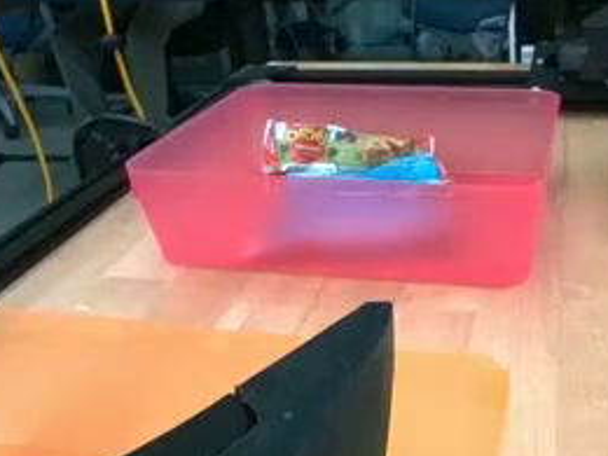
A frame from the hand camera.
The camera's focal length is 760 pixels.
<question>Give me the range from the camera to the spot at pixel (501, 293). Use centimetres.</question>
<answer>42.9 centimetres.</answer>
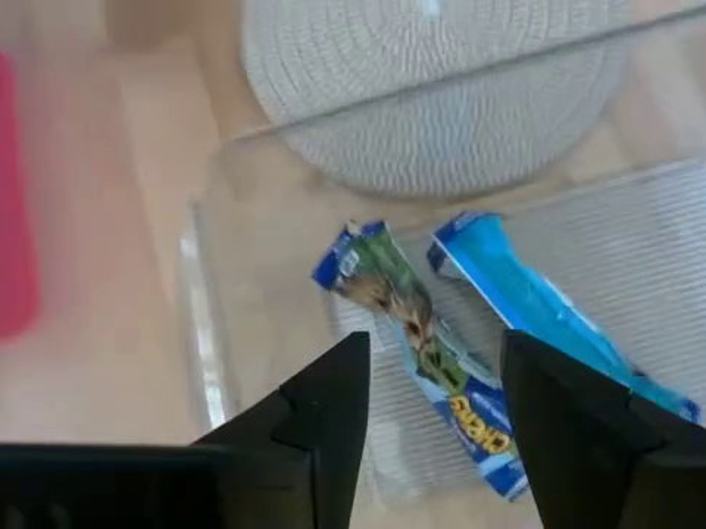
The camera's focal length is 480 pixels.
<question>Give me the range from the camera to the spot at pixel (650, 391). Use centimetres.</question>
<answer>17.5 centimetres.</answer>
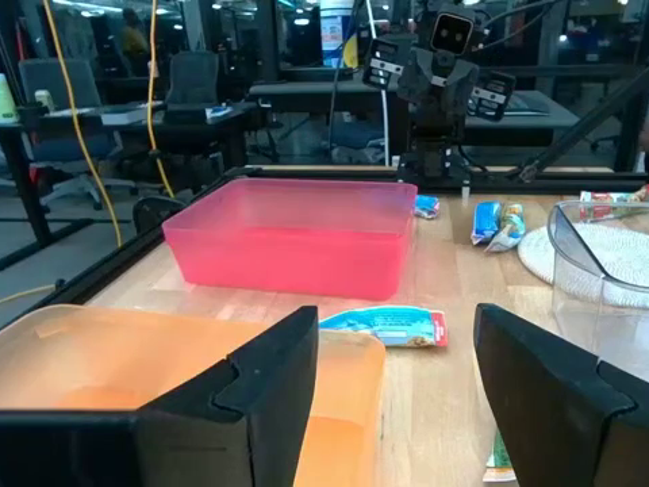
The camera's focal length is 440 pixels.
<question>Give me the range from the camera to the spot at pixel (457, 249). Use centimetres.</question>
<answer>53.4 centimetres.</answer>
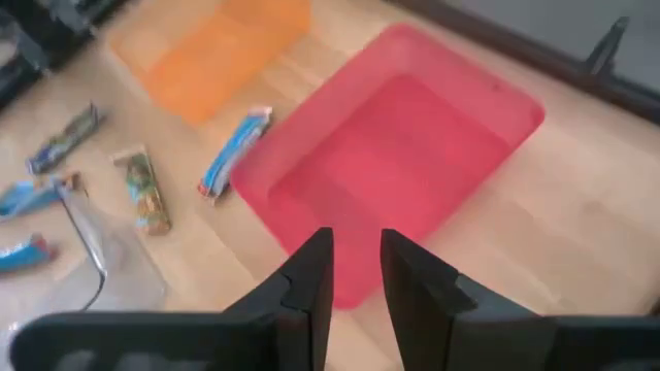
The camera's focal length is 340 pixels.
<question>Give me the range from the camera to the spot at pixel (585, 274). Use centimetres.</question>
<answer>29.8 centimetres.</answer>
